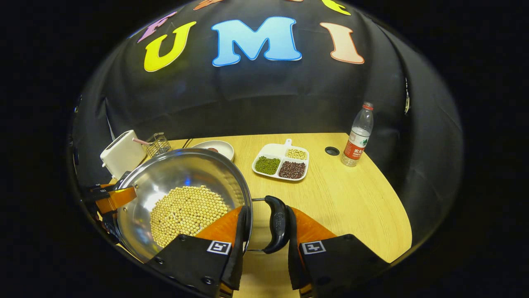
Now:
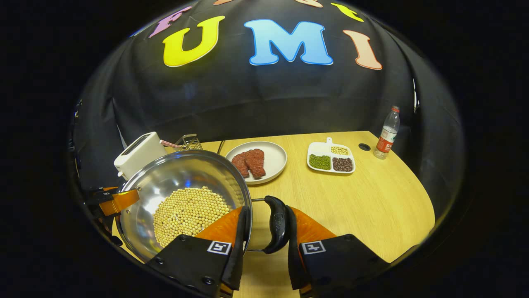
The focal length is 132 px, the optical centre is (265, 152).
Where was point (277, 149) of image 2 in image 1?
[229, 149]
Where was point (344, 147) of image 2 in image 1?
[303, 151]
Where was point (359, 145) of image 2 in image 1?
[326, 148]
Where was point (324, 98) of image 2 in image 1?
[290, 96]
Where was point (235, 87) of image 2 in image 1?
[200, 88]
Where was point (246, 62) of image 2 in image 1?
[211, 64]
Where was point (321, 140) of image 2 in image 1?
[281, 141]
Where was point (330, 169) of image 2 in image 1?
[274, 174]
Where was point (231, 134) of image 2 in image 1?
[198, 133]
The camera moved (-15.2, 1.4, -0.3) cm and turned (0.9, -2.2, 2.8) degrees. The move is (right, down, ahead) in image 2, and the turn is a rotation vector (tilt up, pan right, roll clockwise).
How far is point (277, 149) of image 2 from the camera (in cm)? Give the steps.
In image 1: (229, 149)
Lens distortion: small
With the camera's turn undone = (229, 149) rotated by (-0.9, 2.2, -2.8) degrees = (234, 153)
Disparity in x = 234 - 277 = -43 px
Pixels from centre = 234 - 265 = -31 px
Depth = (focal length × move right - pixels from centre × move ahead) / disparity = (132 × (-15.2) - (-31) × (-0.3)) / (-43) = (-2006.4 - 9.3) / (-43) = -2015.7 / (-43) = 46.9 cm
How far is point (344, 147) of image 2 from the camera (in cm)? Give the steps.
In image 1: (303, 151)
Lens distortion: too large to triangulate
Estimated depth ≈ 43.8 cm
